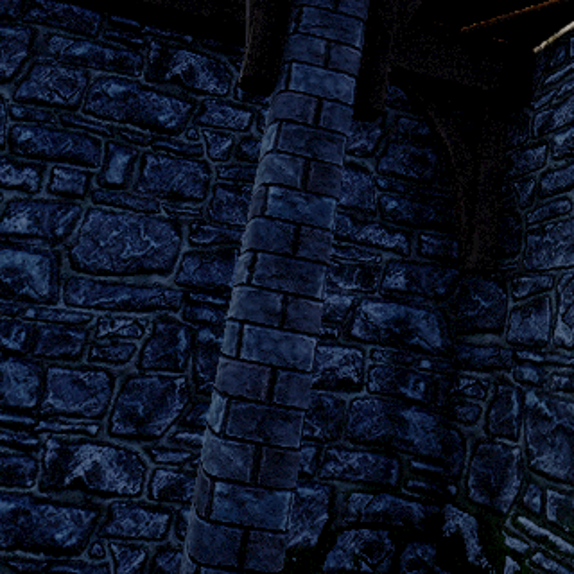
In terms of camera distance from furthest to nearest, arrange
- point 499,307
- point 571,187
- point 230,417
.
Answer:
point 499,307
point 571,187
point 230,417

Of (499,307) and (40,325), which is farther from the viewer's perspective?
(499,307)

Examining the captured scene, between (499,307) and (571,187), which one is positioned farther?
(499,307)

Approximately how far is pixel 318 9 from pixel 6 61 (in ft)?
11.9

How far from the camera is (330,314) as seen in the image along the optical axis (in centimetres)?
546

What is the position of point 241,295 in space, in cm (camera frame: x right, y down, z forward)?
(-20, 2, 251)

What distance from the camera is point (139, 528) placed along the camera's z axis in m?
4.99

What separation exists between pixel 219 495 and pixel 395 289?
140 inches

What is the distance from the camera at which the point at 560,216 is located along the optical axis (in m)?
4.61

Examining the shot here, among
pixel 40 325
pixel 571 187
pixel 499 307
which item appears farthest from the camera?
pixel 499 307

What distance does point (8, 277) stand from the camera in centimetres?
481

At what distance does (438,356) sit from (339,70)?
3.53 meters

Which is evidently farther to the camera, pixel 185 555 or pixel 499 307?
pixel 499 307

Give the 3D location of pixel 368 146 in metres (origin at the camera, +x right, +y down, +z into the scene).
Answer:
(0.81, -1.42, 5.64)

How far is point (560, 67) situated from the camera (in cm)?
481

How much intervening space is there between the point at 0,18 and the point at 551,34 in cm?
504

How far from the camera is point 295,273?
8.27 feet

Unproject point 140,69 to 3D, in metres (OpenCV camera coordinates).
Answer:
(-1.40, -2.09, 5.15)

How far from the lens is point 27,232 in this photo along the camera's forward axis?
4859 millimetres

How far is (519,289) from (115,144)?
3740 millimetres

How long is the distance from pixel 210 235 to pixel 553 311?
2.85 meters

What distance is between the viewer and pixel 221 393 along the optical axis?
8.17 ft

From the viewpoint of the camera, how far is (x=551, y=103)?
488 cm
